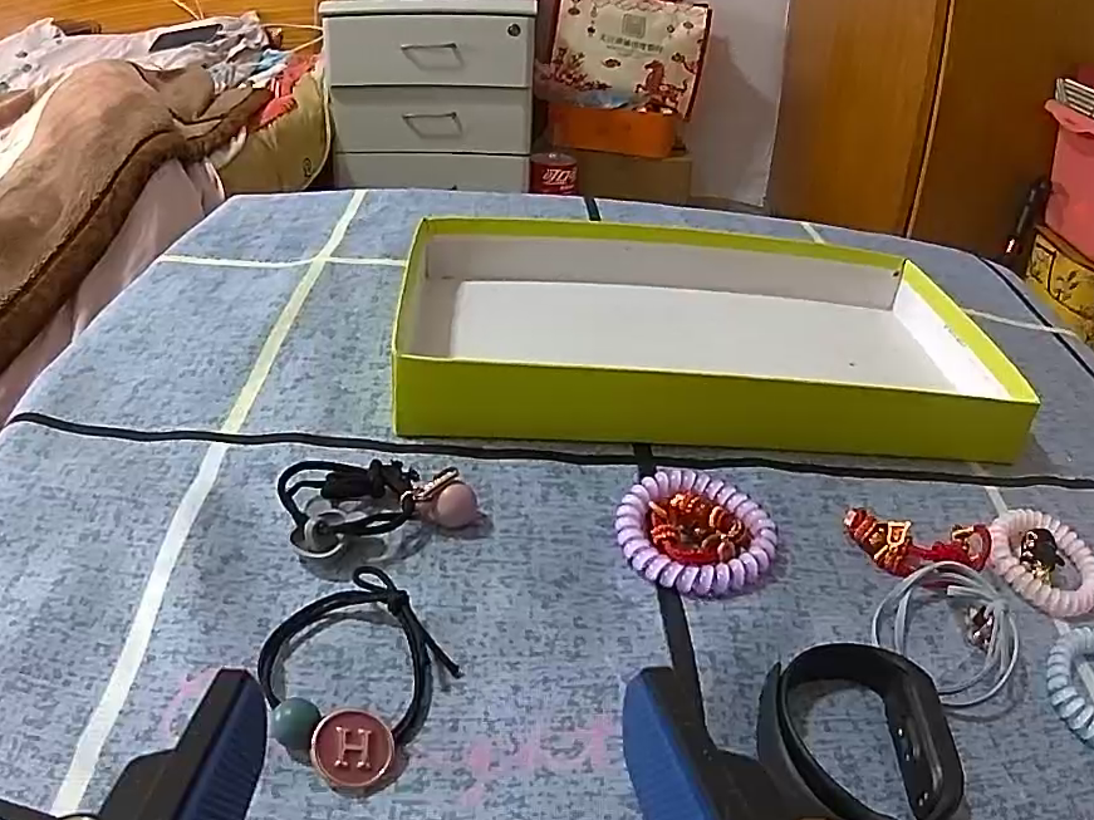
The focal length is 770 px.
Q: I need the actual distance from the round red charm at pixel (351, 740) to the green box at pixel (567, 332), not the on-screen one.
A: About 8.9 inches
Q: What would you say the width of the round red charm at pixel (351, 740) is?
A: About 0.8 inches
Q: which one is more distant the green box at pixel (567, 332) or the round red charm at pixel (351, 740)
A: The green box
